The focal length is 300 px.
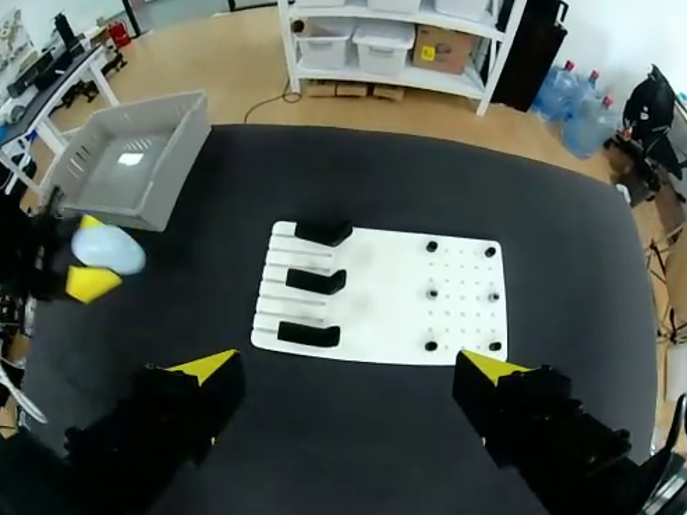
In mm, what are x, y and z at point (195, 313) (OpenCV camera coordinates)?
(-186, 71, 334)

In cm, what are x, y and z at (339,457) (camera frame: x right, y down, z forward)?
(-0.7, 21.7, 26.7)

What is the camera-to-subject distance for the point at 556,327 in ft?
1.006

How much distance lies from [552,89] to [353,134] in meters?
1.768

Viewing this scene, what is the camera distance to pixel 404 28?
124.4cm

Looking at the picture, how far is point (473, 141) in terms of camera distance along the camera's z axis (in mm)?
1430

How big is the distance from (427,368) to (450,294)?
3.57 inches

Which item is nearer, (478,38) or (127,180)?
(127,180)

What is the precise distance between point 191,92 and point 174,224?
23.0cm

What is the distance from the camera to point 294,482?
0.834 ft

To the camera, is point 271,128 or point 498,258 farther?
point 271,128

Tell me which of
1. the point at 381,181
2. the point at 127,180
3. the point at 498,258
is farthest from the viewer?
the point at 127,180

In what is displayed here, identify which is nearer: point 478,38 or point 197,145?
point 197,145

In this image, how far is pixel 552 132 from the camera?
147.2cm

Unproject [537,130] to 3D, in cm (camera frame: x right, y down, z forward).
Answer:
(124.2, -82.8, 147.5)

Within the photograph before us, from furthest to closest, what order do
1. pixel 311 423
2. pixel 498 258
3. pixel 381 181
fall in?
pixel 381 181 → pixel 498 258 → pixel 311 423

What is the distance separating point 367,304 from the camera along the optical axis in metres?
0.327

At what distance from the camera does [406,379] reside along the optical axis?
0.979 feet

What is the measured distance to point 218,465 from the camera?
0.258 metres

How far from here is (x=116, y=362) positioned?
303 millimetres

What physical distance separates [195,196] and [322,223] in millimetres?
214

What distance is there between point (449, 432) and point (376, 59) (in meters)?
1.625

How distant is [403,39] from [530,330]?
153.0 cm
